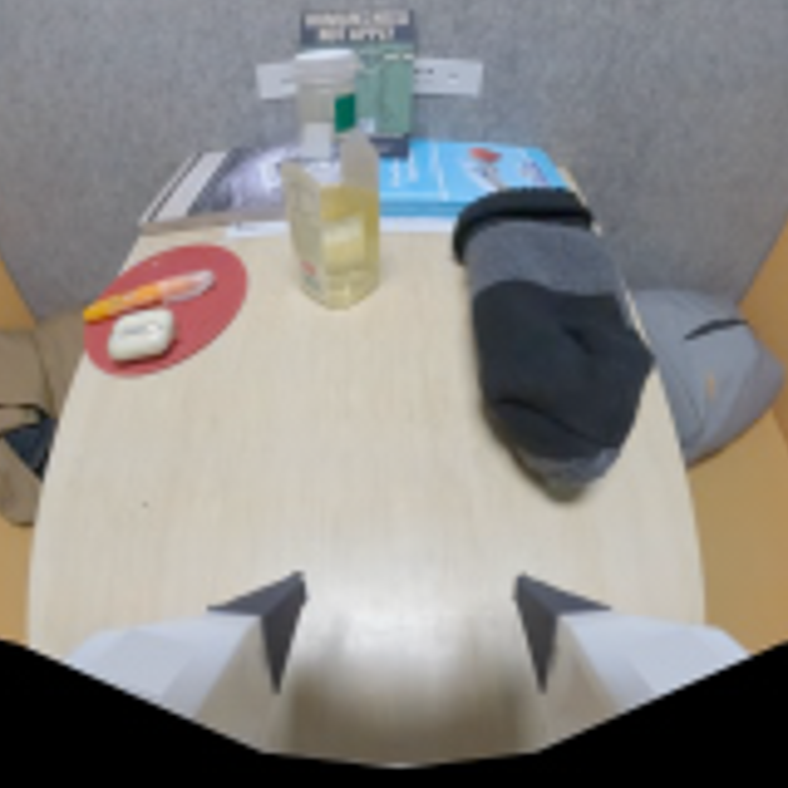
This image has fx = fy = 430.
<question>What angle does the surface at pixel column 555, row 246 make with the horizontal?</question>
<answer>23 deg</answer>
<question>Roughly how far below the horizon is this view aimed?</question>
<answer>54 deg</answer>
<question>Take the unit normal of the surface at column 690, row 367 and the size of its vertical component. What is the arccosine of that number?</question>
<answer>24 deg</answer>
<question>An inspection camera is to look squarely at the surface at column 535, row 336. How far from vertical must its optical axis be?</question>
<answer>7 deg</answer>
